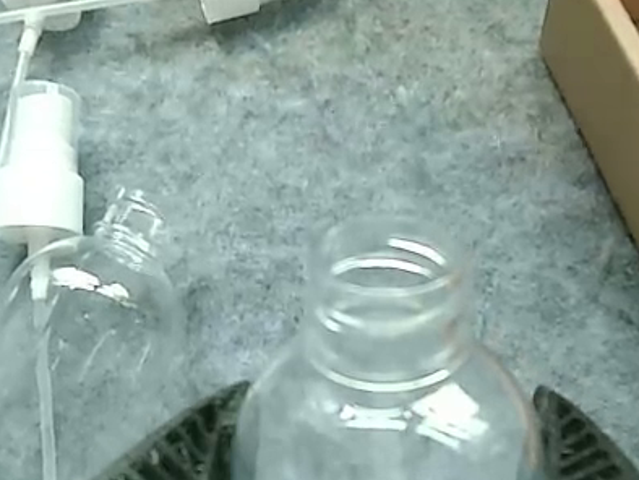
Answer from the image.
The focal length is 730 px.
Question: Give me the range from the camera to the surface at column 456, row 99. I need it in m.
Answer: Estimated at 0.212m.

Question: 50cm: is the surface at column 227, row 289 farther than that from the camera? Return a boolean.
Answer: false

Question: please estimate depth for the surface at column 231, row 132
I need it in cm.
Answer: The surface at column 231, row 132 sits about 21.4cm away.

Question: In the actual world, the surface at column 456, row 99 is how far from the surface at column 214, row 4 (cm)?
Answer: Straight line: 7.5cm.

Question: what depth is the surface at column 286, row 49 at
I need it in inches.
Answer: Approximately 8.8in.

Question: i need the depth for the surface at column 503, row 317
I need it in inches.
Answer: Roughly 7.3in.

